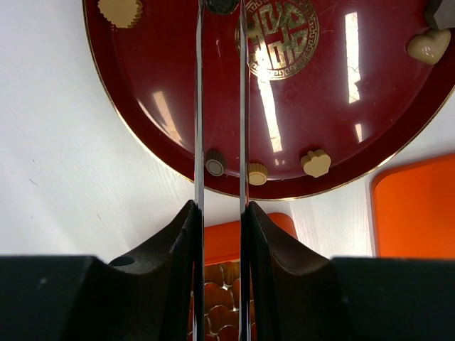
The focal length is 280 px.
Is the round red plate seen at (338,88) left or right of the fingertips from this viewpoint? right
Toward which side of the frame must the round red plate seen at (338,88) be moved to get to the cream heart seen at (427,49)? Say left or right. right
